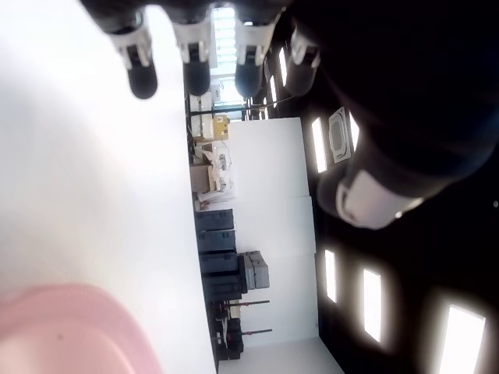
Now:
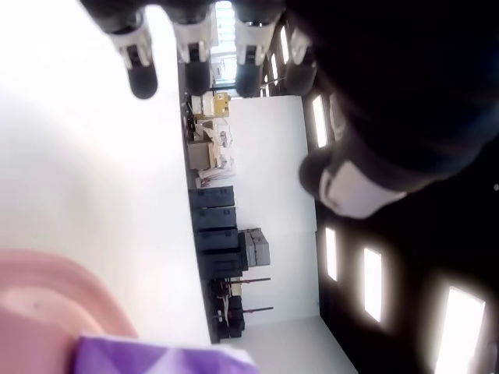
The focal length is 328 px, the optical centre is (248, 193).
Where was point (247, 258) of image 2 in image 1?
[246, 281]
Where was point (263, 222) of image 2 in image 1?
[261, 245]
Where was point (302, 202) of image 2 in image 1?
[301, 225]
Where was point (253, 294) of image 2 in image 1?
[252, 316]
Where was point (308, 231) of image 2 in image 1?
[307, 254]
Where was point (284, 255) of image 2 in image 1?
[283, 278]
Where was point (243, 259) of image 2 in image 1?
[242, 282]
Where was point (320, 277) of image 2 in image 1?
[319, 299]
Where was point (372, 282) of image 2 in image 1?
[371, 303]
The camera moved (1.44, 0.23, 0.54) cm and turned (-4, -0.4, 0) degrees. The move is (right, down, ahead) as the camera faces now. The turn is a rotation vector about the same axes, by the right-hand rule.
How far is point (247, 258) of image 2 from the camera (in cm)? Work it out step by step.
Match in image 1: (246, 281)
Lens distortion: small
Without the rotation = (246, 281) rotated by (4, 0.4, 0) degrees = (248, 257)
Disparity in x = 248 - 247 = 1 px, too small to triangulate
Estimated depth ≈ 408.6 cm
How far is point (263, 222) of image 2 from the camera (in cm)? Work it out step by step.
Match in image 1: (261, 245)
Lens distortion: small
Without the rotation = (261, 245) rotated by (4, 0.4, 0) degrees = (263, 222)
Disparity in x = 263 - 263 = 0 px, too small to triangulate
Estimated depth ≈ 467.9 cm
